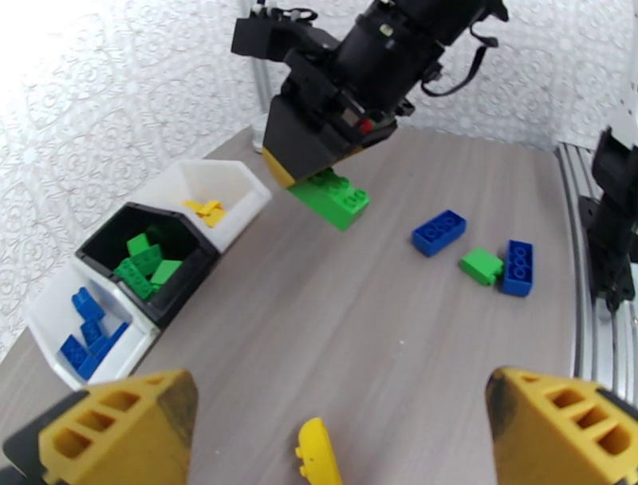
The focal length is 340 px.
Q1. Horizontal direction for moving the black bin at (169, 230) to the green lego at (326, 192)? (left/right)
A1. right

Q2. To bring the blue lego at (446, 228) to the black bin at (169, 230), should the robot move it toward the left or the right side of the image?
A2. left

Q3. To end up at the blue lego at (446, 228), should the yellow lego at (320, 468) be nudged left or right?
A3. right

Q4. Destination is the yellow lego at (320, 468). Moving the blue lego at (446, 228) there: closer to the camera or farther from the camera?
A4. closer

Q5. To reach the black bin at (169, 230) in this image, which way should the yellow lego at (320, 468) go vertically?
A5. up

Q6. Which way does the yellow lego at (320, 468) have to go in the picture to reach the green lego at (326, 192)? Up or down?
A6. up

